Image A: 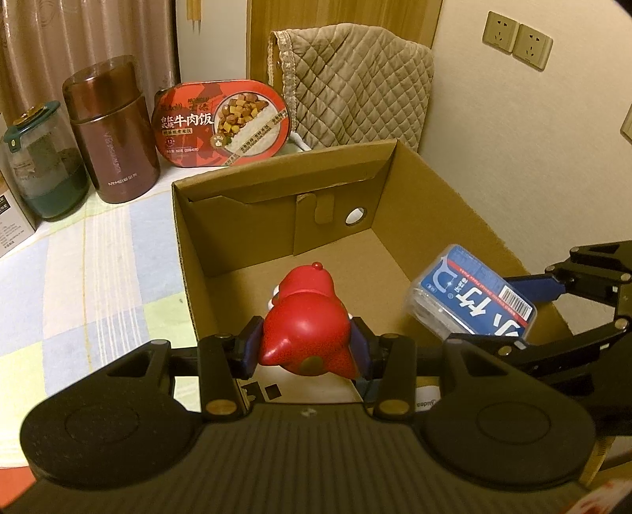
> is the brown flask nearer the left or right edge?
Left
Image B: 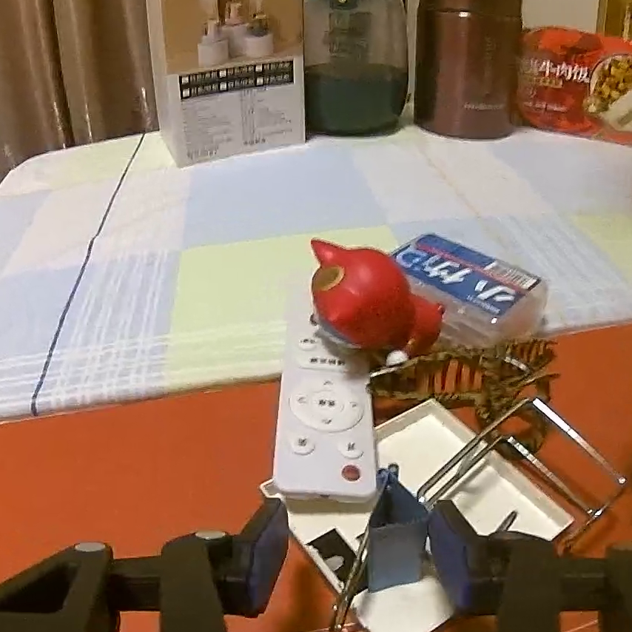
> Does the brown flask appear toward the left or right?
Right
